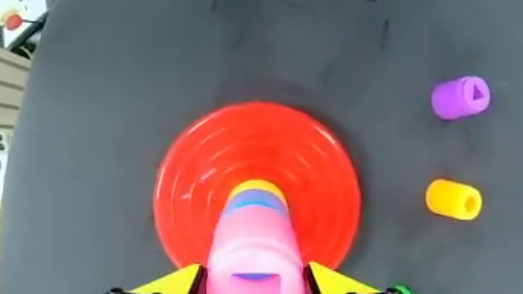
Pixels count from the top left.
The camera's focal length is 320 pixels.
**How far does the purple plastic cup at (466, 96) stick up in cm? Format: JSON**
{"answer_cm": 4.7}

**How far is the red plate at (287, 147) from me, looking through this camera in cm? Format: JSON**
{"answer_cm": 24.5}

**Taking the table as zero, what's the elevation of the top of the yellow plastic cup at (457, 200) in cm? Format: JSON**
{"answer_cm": 4.8}

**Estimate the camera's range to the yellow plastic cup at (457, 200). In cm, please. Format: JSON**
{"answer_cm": 23.0}

